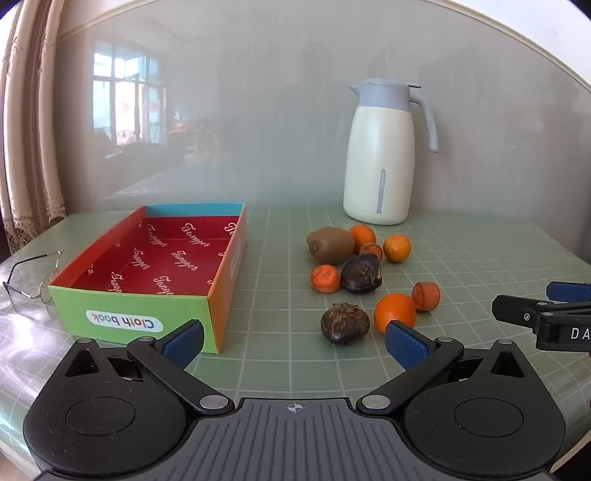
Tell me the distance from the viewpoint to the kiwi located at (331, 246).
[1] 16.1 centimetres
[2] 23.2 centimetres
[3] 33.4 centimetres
3
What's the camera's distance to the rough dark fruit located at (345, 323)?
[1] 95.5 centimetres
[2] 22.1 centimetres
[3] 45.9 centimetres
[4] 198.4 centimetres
2
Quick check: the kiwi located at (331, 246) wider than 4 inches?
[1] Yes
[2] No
2
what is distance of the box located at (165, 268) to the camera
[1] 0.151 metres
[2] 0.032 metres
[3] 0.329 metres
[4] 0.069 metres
3
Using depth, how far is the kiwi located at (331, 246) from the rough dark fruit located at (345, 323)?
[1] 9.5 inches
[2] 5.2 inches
2
